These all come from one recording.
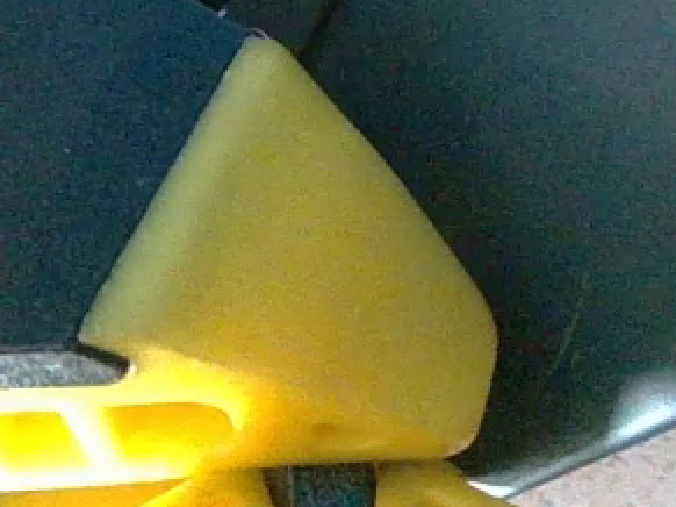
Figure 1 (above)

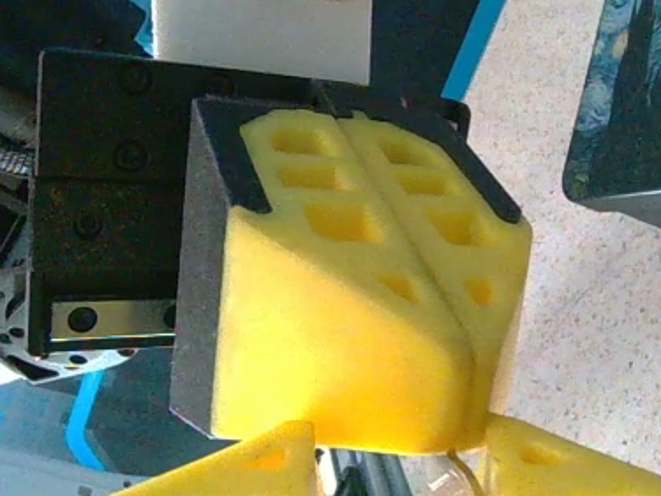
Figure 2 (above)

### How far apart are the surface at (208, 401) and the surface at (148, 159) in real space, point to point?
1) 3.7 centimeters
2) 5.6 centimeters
2

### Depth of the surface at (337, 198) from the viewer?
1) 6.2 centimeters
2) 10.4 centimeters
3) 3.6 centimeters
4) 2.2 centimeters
2

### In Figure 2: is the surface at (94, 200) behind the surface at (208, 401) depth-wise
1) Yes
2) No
1

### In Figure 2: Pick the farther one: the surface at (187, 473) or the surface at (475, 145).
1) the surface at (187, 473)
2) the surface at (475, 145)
2

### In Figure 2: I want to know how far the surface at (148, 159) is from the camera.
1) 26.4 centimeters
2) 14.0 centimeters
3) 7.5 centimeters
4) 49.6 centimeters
2

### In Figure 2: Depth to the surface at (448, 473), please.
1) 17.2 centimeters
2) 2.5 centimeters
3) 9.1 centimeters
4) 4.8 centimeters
3

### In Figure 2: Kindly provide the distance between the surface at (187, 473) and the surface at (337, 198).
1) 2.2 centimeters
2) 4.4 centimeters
2

